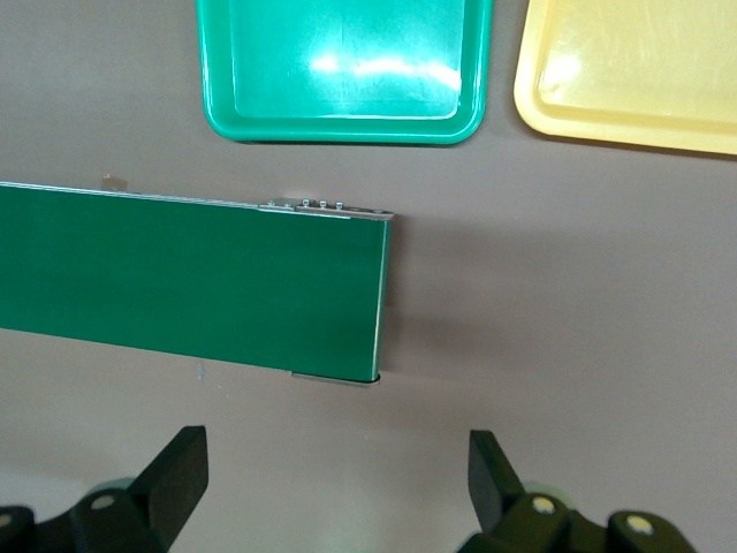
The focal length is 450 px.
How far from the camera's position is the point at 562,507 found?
0.104 m

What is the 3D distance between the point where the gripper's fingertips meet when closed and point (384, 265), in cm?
23.1

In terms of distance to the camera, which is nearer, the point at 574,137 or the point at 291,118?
the point at 574,137

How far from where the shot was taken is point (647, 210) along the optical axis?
395mm

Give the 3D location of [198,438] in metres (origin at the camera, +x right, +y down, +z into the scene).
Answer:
(-0.056, 0.052, 0.144)

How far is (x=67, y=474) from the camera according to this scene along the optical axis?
604 millimetres

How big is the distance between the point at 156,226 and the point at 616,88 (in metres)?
0.418

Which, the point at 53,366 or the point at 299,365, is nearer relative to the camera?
the point at 299,365

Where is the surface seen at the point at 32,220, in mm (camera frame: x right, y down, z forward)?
(-322, -55, 420)

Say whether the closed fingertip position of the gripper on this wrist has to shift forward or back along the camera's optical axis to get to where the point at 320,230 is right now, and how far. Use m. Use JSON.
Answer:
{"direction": "forward", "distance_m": 0.214}

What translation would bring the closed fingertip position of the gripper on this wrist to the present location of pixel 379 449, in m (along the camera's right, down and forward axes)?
(0.020, 0.138, 0.348)

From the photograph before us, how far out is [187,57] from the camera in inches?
16.67

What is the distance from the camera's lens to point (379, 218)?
371 mm

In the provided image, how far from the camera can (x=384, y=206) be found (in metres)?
0.433

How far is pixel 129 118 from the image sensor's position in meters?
0.450

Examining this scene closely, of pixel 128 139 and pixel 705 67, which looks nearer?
pixel 705 67

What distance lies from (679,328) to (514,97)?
0.268 metres

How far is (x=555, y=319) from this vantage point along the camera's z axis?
0.436 m

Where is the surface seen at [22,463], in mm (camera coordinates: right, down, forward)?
(-484, 257, 612)

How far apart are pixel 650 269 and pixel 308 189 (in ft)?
1.087

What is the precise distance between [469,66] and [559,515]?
0.364 m

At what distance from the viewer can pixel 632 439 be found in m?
0.458

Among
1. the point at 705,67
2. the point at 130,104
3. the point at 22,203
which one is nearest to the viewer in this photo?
the point at 705,67

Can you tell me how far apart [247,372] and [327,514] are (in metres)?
0.209

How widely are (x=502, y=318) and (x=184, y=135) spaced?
0.368 meters

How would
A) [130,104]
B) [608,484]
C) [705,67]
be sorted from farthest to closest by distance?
[608,484] → [130,104] → [705,67]

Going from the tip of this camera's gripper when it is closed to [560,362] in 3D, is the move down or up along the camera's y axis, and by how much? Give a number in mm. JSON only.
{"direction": "down", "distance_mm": 25}
